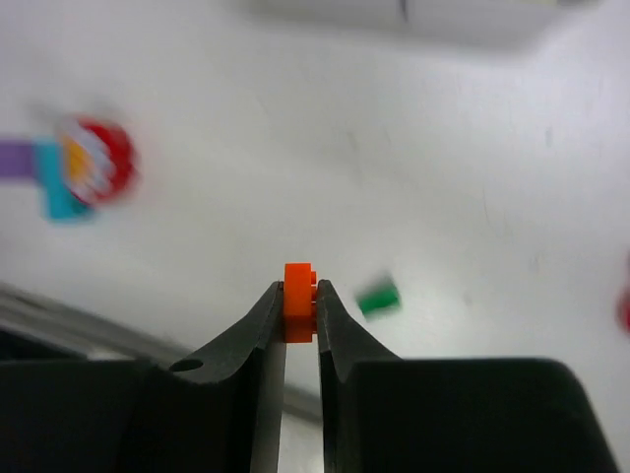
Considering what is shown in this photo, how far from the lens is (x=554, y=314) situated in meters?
0.273

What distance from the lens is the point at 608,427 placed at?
11.12 inches

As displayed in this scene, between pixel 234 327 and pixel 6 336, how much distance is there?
0.393 metres

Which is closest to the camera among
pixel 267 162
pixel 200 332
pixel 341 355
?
pixel 341 355

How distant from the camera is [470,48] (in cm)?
24.6

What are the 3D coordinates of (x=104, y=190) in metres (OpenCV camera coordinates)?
(-0.162, -0.037, 0.294)

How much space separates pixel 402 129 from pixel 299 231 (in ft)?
0.341

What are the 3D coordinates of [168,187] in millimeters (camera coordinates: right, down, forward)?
(-119, -42, 312)

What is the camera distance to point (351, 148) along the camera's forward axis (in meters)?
0.276

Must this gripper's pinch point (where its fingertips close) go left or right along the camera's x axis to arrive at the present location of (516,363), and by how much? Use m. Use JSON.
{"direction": "right", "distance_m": 0.023}

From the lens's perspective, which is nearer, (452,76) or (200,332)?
(452,76)

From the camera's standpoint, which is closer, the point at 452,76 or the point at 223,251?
the point at 452,76

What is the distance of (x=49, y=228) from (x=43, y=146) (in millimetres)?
94

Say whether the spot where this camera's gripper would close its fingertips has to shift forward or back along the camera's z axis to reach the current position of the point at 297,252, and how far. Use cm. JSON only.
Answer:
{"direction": "forward", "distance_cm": 15.3}

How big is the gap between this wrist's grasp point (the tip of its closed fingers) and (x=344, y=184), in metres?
0.148

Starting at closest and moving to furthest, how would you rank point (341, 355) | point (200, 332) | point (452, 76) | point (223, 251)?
point (341, 355)
point (452, 76)
point (223, 251)
point (200, 332)

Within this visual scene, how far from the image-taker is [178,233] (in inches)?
12.58

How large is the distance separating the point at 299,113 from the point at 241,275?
0.440ft

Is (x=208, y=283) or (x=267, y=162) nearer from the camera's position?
(x=267, y=162)

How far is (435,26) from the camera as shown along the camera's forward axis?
24.7 centimetres

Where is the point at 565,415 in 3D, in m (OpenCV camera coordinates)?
(0.020, 0.014, 0.031)

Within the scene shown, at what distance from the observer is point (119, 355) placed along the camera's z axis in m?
0.353

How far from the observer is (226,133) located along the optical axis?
0.292m

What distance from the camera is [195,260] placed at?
1.057ft

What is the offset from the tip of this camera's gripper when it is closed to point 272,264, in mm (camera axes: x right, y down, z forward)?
(-30, 1, 159)

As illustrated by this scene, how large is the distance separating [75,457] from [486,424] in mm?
32

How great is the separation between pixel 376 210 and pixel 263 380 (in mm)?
215
